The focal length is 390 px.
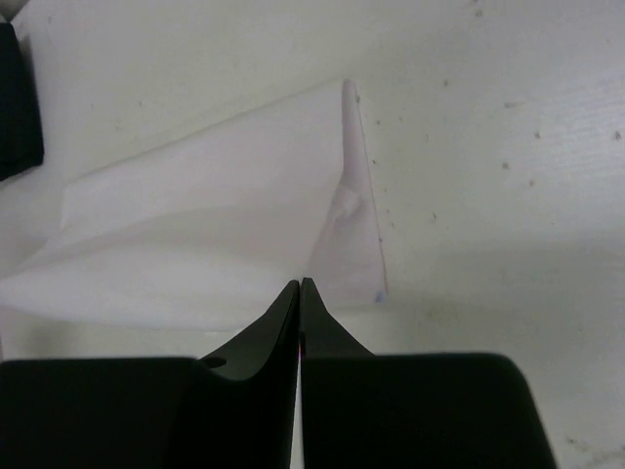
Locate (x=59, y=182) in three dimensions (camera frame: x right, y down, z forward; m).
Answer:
(-0.311, -0.068, 0.463)

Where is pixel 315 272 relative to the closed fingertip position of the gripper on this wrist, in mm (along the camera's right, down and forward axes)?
(6, 3, 99)

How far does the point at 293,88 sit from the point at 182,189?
129 mm

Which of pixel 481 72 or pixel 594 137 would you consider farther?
pixel 481 72

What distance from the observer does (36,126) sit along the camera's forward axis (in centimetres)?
48.3

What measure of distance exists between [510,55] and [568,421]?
17.9cm

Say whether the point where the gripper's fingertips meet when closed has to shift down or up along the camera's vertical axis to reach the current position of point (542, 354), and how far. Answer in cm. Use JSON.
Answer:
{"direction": "down", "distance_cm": 3.8}

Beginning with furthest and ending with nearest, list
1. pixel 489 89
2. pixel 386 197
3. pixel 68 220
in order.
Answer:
1. pixel 68 220
2. pixel 386 197
3. pixel 489 89

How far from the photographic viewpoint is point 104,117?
1.294 ft

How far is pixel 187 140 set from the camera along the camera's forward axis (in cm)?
32.0

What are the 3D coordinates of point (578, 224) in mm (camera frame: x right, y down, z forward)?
(121, -6, 174)

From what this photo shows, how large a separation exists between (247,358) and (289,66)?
9.02 inches

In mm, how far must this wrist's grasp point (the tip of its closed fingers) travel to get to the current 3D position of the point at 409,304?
97

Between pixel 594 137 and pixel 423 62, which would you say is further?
pixel 423 62

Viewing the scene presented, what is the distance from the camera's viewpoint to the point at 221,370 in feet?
0.222

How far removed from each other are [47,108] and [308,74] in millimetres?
397

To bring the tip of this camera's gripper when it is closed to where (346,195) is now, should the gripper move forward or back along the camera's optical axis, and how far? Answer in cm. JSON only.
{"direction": "forward", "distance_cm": 8.9}

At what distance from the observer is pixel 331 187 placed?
0.243 metres

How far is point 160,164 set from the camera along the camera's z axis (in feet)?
1.106

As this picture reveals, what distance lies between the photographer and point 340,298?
0.806ft

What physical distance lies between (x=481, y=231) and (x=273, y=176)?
0.140 metres

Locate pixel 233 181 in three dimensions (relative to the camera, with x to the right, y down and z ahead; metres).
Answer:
(-0.060, -0.043, 0.289)

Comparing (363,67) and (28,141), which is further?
(28,141)

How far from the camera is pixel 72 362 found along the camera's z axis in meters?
0.034

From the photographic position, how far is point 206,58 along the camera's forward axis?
30.3 cm

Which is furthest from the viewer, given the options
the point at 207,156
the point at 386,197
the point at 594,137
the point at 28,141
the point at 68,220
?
the point at 28,141

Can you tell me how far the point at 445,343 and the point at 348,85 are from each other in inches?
6.39
